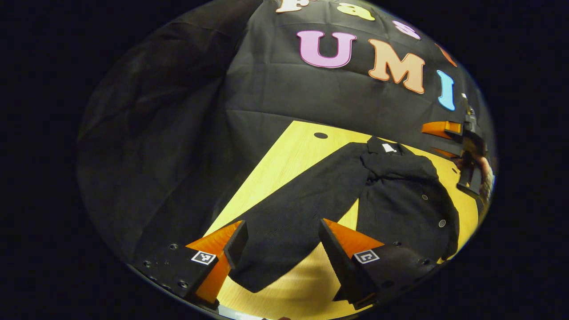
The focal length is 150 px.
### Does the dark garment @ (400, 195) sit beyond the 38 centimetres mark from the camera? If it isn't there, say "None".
No.

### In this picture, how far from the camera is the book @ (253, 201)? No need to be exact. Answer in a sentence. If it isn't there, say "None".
None

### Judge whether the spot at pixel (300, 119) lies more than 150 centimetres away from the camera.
No.

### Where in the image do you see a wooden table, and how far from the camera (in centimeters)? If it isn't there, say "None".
(284, 160), 31 centimetres

